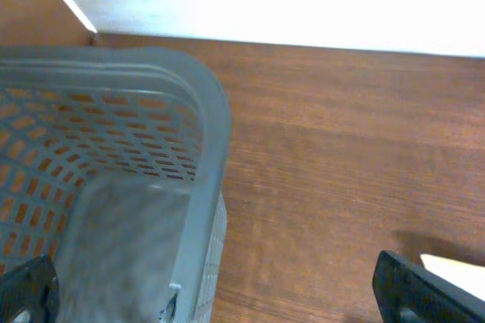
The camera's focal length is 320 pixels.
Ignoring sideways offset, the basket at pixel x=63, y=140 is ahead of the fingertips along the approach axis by 30 cm.
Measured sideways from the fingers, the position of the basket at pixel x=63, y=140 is 20 cm left.
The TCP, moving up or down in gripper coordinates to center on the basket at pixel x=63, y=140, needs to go 9 cm down.
